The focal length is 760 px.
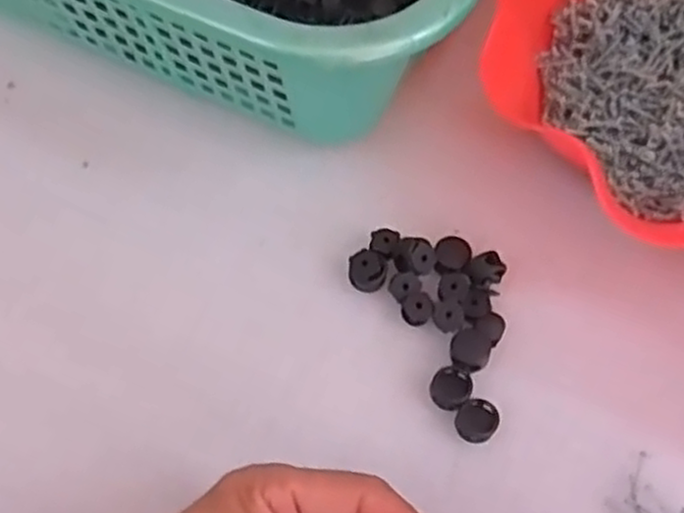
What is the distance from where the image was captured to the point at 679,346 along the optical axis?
0.336m

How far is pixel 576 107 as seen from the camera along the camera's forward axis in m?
0.362

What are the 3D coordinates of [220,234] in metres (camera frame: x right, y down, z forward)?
(-0.056, -0.008, 0.359)

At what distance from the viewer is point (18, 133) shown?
38.3 cm

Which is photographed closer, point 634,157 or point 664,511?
point 664,511

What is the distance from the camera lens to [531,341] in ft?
1.093

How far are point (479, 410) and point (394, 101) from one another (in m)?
0.160

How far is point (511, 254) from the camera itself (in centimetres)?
35.3

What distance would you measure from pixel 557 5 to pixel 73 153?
25.0 centimetres

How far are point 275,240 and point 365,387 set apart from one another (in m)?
0.081

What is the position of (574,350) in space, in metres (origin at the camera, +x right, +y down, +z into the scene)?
(0.103, 0.043, 0.333)

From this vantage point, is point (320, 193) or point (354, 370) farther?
point (320, 193)

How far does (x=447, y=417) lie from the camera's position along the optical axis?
0.316 metres

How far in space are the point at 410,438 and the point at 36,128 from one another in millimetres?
237

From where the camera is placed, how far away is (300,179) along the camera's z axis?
0.365 metres

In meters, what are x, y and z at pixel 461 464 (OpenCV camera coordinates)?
(0.050, 0.087, 0.308)

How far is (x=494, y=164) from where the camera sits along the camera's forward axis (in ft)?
1.226

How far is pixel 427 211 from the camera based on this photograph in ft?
1.186

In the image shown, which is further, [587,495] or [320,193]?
[320,193]

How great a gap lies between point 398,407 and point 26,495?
6.25 inches

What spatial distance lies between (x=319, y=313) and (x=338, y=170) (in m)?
0.072
